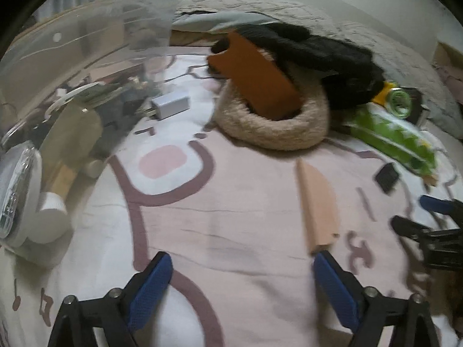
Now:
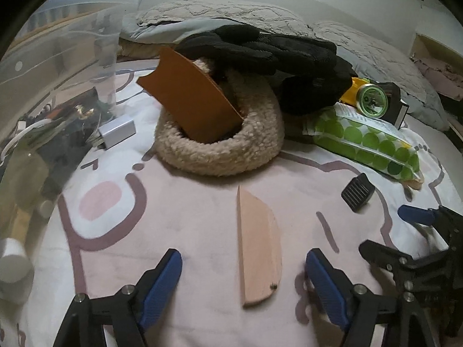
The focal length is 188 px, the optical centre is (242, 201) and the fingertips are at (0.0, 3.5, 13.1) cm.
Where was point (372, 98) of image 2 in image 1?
[399, 101]
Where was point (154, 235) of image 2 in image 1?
[225, 193]
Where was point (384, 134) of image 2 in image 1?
[408, 132]
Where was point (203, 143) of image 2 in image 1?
[270, 119]
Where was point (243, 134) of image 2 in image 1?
[304, 116]
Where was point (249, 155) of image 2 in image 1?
[306, 135]
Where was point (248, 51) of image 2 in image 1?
[307, 49]
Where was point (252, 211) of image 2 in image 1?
[315, 179]
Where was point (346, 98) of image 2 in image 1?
[377, 99]
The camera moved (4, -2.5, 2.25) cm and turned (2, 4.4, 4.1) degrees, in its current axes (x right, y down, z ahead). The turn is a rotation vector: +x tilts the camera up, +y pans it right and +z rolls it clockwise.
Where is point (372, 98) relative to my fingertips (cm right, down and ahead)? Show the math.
In image 1: (399, 101)
Lens distortion: too large to triangulate
Depth ≈ 17.9 cm
Right of the camera ≈ 17.7 cm
Down from the camera ≈ -13.9 cm
Offset = (right, down, depth) - fingertips = (17.7, -13.9, 17.9) - (0.0, 3.5, 13.1) = (17.7, -17.4, 4.8) cm
Between the fingers? no
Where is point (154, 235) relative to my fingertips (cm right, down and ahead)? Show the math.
In image 1: (225, 193)
Lens distortion: too large to triangulate
Depth ≈ 12.5 cm
Right of the camera ≈ -6.4 cm
Down from the camera ≈ 2.5 cm
Offset = (right, down, depth) - fingertips = (-6.4, 2.5, 12.5) - (0.0, 3.5, 13.1) = (-6.4, -1.0, -0.6) cm
Between the fingers? no
